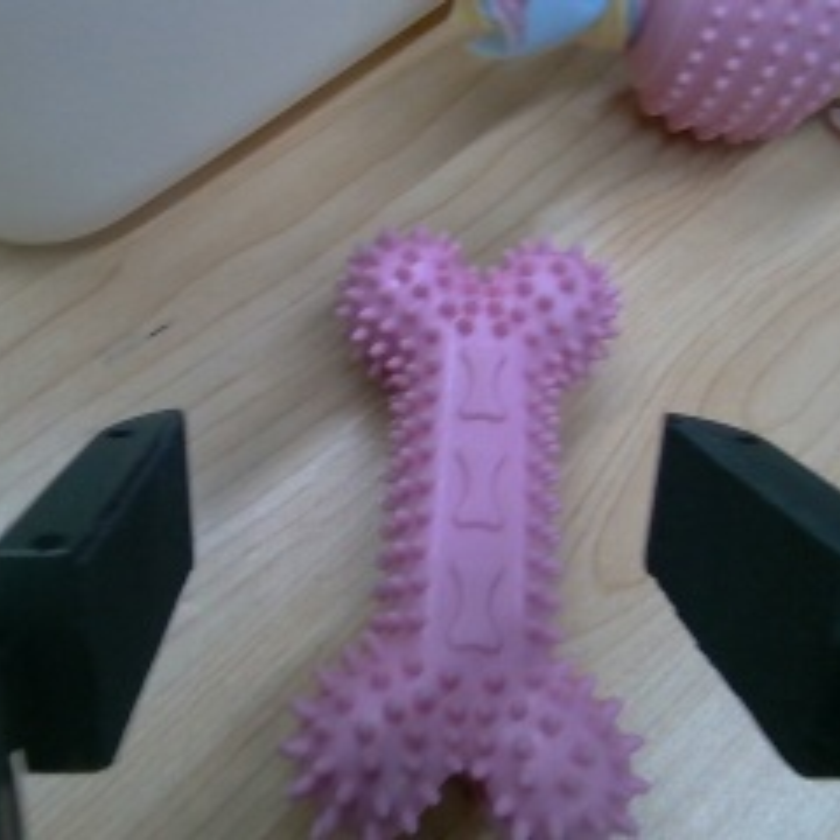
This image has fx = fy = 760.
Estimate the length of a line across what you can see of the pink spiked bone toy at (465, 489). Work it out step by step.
Physical span ~ 9.3 cm
Edge pixels: (465, 264), (465, 775)
Span in the image = 775 - 264 = 511 px
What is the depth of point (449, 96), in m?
0.211
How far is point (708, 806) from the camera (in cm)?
13.7
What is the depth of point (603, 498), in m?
0.161
